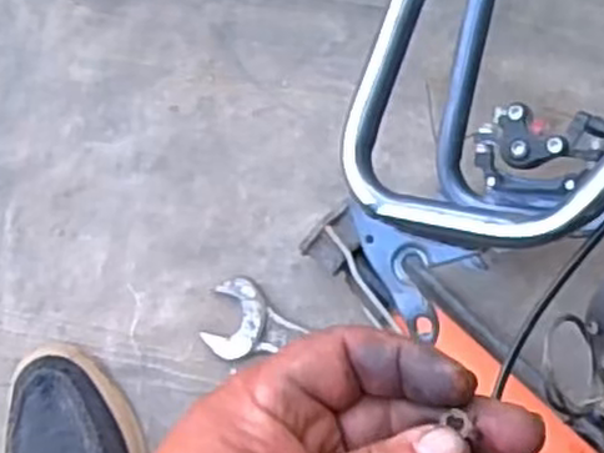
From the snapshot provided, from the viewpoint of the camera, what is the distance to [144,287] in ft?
2.261

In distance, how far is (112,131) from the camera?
693 mm

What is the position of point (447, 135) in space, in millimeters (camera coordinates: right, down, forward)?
(98, -61, 574)

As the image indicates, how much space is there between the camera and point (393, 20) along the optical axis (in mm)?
452

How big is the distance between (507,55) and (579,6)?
0.201 feet

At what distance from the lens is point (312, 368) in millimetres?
282

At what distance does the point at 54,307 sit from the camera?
703 millimetres

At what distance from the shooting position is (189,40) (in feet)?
2.200

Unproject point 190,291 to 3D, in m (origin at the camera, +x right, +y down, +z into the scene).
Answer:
(-0.081, 0.046, 0.672)

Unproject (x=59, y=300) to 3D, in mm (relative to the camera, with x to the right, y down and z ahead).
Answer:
(-183, 53, 703)

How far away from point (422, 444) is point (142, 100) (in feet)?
1.551

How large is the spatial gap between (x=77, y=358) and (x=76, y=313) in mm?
37

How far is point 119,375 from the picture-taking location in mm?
692

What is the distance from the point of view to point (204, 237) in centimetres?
67.0

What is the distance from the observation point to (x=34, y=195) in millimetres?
708
